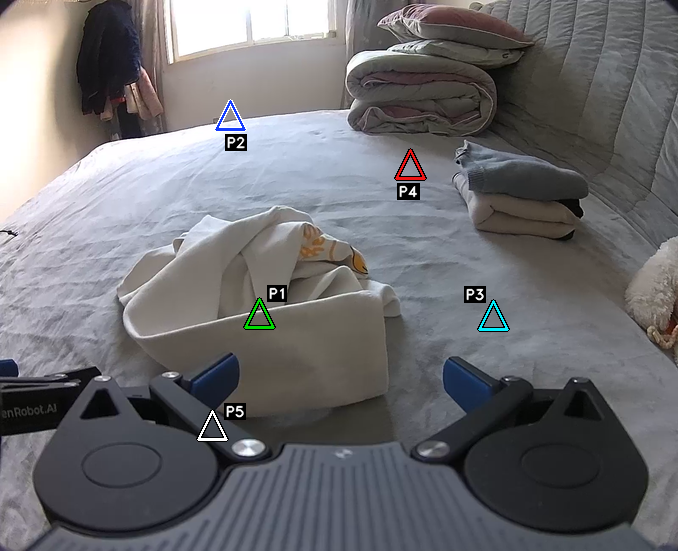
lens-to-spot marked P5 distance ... 6.4 cm.
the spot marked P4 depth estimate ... 65.1 cm.
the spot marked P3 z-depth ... 29.4 cm.
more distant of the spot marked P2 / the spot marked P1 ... The spot marked P2.
